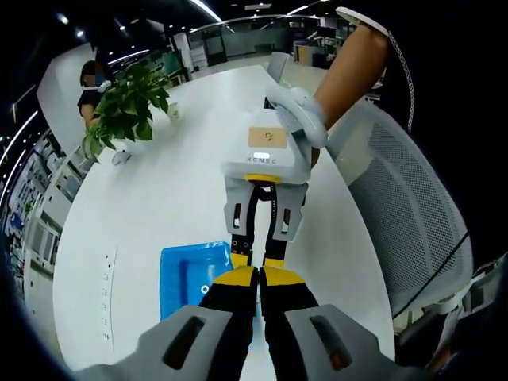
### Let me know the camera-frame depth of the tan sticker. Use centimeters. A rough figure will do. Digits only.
11

